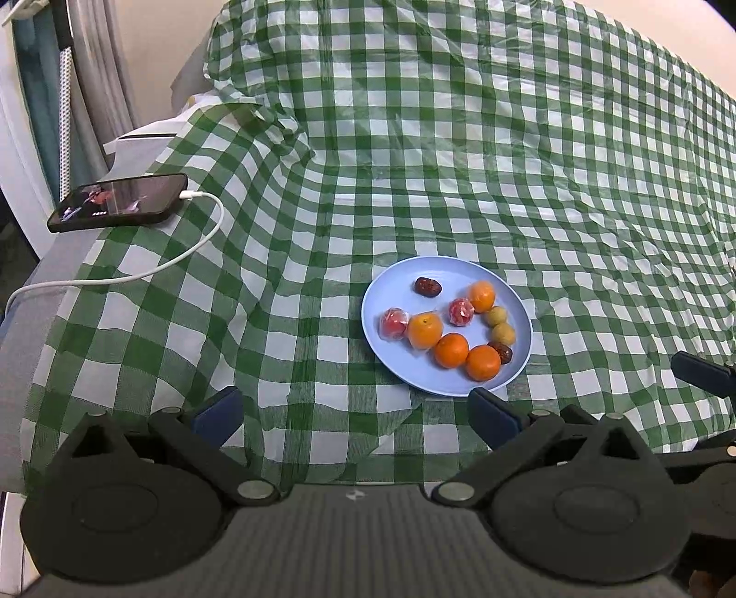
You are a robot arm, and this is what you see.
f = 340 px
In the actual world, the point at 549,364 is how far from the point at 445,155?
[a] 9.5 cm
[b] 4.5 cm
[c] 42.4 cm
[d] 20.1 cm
c
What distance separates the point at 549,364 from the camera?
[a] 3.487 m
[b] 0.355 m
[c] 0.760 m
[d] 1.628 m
b
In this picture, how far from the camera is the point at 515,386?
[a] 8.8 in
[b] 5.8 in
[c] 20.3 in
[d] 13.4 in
d
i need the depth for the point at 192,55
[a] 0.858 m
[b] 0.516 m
b
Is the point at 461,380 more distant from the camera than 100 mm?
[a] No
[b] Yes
b
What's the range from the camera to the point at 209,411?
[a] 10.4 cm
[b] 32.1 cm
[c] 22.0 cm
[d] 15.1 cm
a
